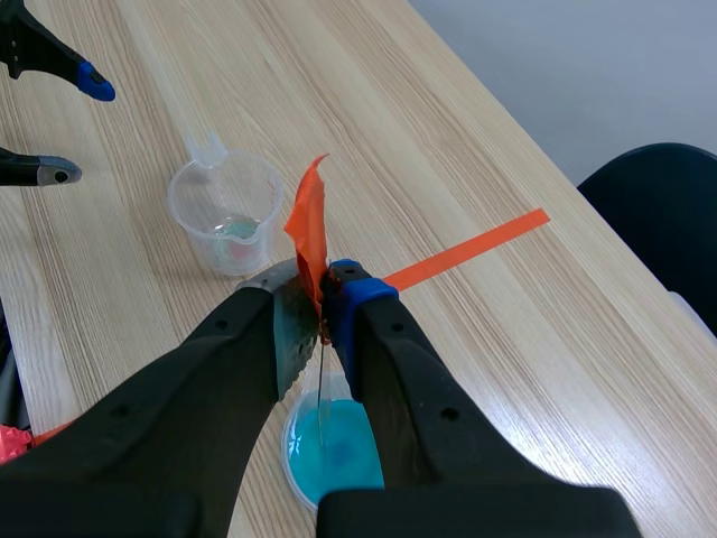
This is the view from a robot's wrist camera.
[request] Relative to the spot at 93,215, how far back does the spot at 480,91 sit (centimeters)?
[reply] About 16.2 centimetres.
[request] Relative to the spot at 241,160, how far back does the spot at 547,27 sit (centimeters)?
[reply] About 47.4 centimetres.
[request] Relative to the spot at 231,323, how far back does the spot at 366,192 sit (centimeters)?
[reply] About 40.0 centimetres.
[request] Checking: how far is the spot at 532,166 from my camera right now (centimeters)?
[reply] About 54.4 centimetres.
[request] From the spot at 480,91, how far is the spot at 231,323 (centimeters)?
[reply] About 59.3 centimetres.
[request] Judging from the image, how far is the spot at 366,192 from the spot at 532,166 (centimeters)?
[reply] About 21.7 centimetres.
